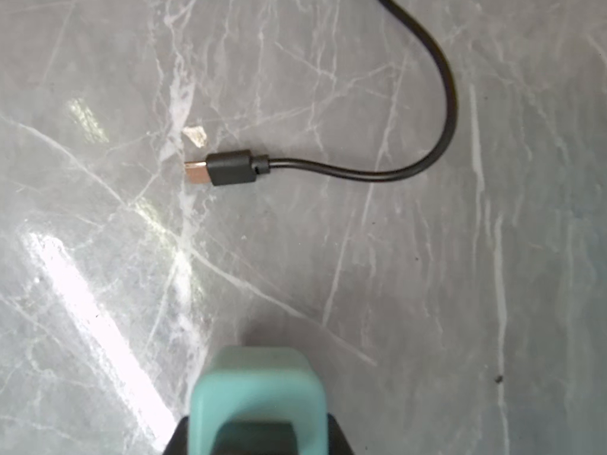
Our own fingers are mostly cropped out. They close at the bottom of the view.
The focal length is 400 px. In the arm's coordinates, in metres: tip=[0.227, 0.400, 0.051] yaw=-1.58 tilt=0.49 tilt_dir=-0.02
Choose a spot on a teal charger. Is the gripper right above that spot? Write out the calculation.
Teal charger: pixel (256, 384)
Spot straight below the gripper: (260, 437)
Error right in the picture ~ -0.001 m
Error up in the picture ~ 0.018 m
Picture right, in the arm's axes = (cos(yaw), sin(yaw)) = (cos(-1.58), sin(-1.58)) = (-0.009, -1.000)
Picture up, in the arm's axes = (-sin(yaw), cos(yaw)) = (1.000, -0.009)
Move = error right * picture right + error up * picture up = -0.001 * (-0.009, -1.000) + 0.018 * (1.000, -0.009) = (0.018, 0.001) m
Goal = tip + move = (0.227, 0.400) + (0.018, 0.001) = (0.245, 0.401) m
Distance to move = sqrt(0.018**2 + 0.001**2) = 0.018 m
Lined up (within 0.02 m)? 0.018 < 0.02, so yes
